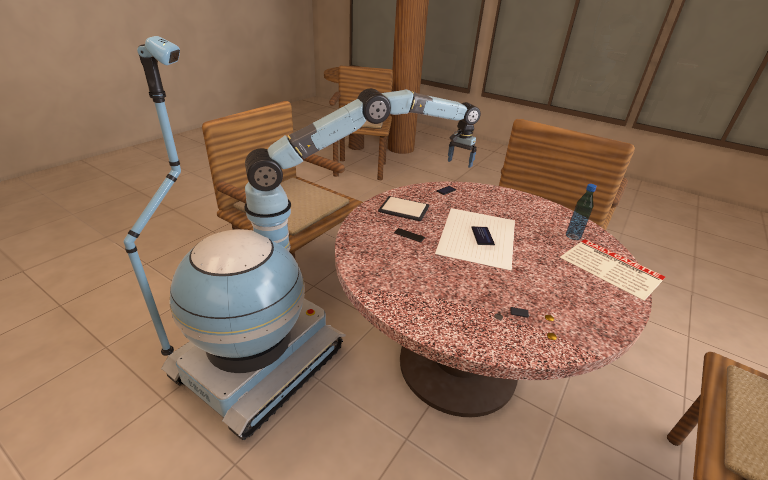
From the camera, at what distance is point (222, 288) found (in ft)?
4.84

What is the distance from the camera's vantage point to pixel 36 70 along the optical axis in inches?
133.55

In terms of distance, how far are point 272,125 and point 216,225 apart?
1083mm

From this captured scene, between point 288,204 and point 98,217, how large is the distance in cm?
223.3

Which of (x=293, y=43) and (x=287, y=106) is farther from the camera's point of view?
(x=293, y=43)

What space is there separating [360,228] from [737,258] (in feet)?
10.09

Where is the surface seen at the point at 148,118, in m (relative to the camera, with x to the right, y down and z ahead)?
(-2.479, -1.279, 4.277)

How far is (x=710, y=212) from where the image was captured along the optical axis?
3.68m

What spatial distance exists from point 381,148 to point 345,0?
2755 mm

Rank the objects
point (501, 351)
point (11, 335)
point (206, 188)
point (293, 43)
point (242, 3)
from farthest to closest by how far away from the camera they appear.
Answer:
point (293, 43) > point (242, 3) > point (206, 188) > point (11, 335) > point (501, 351)

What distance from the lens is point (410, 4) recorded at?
12.022ft

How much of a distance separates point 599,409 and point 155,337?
2256 millimetres

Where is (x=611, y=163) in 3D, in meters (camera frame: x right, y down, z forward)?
(1.175, -0.395, 2.098)

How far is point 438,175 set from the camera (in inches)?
158.69

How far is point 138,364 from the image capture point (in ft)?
6.55

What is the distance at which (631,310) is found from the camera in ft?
4.63

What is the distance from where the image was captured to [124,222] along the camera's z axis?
9.957 feet

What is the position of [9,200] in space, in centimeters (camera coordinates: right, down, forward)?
(-295.6, -31.2, 320.7)

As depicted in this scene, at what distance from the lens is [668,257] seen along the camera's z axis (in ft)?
9.95

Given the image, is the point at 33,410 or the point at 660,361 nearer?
the point at 33,410

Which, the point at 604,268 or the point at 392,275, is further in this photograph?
the point at 604,268

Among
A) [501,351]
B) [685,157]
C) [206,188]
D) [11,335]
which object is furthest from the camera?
[685,157]

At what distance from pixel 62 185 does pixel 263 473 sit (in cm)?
323.1
